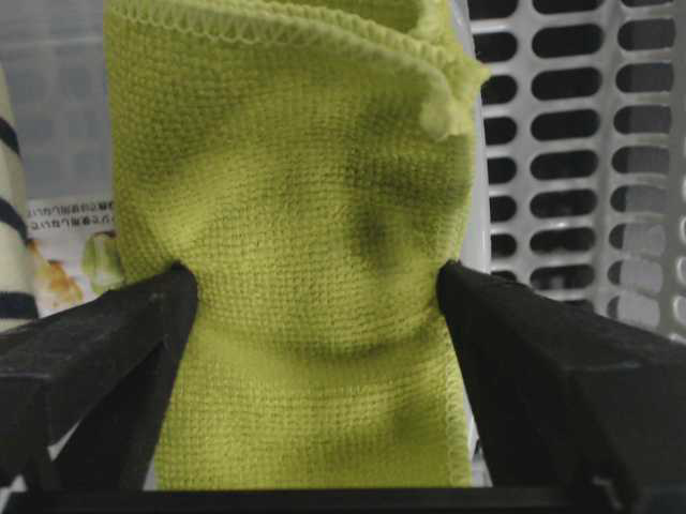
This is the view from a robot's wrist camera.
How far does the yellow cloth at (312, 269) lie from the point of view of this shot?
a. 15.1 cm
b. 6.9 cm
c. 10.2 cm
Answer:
a
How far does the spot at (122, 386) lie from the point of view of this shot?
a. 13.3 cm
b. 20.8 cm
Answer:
a
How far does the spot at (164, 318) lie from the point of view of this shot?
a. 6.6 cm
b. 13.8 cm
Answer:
b
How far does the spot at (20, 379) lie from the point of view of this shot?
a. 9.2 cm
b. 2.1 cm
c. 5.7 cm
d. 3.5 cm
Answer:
a
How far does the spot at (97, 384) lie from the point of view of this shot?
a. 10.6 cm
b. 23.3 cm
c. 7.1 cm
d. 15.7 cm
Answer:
a
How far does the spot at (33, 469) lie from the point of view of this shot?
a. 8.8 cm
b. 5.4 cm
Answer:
a
